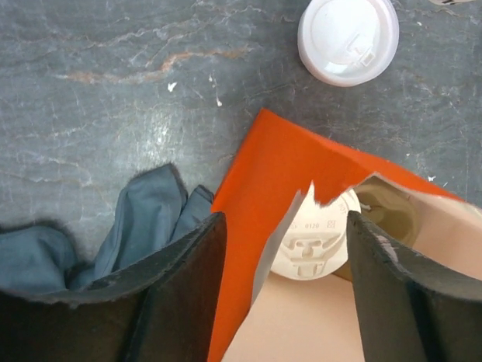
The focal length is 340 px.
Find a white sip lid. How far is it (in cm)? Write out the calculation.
Pixel: (348, 22)
Endpoints: (298, 38), (398, 38)
Span in the image = 398 − 298 = 100 px
True span ≈ 9.4 cm
Distance from the camera = focal length × true span / span in the image = 340 × 9.4 / 100 = 32.0 cm
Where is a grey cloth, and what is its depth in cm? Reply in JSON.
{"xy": [24, 260], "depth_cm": 30.8}
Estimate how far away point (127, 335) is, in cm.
5.7
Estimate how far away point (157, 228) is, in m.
0.329
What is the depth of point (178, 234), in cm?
34.4
